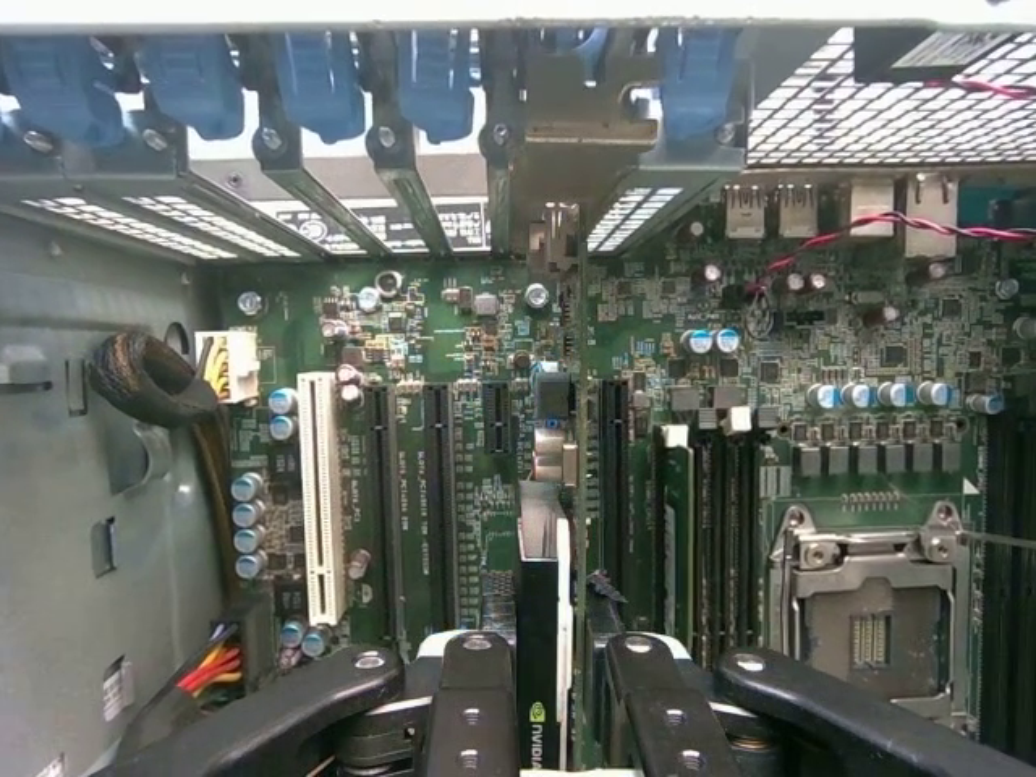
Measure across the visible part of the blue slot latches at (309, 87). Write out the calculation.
Actual size ≈ 1.2 cm
Edge pixels: (280, 92), (356, 81)
Size in the image = √((356 − 280)² + (92 − 81)²) = 77 px
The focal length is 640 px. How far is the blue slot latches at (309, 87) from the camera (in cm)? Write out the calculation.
Distance = focal length × actual size / size in the image = 640 × 1.2 / 77 = 10.0 cm
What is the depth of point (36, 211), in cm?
13.3
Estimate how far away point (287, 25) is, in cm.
7.4
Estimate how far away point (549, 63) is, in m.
0.11
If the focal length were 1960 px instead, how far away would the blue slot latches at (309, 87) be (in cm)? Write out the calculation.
Distance = focal length × actual size / size in the image = 1960 × 1.2 / 77 = 30.5 cm
